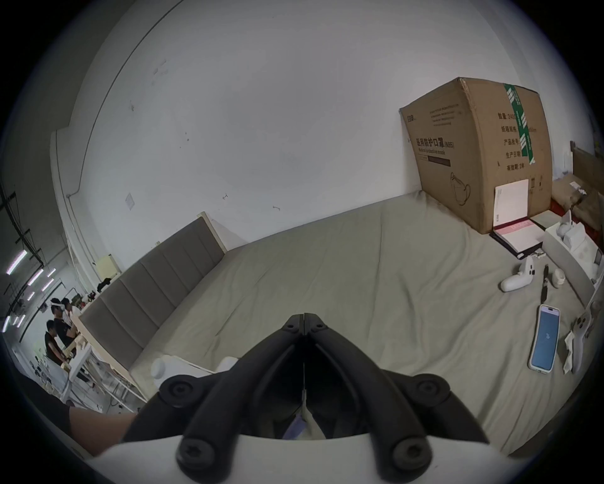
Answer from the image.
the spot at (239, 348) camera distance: 434 millimeters
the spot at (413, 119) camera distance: 637 millimeters
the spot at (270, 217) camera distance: 1203 millimeters
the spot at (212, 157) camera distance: 1059 millimeters
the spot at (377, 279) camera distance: 473 millimeters
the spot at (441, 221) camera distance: 560 millimeters
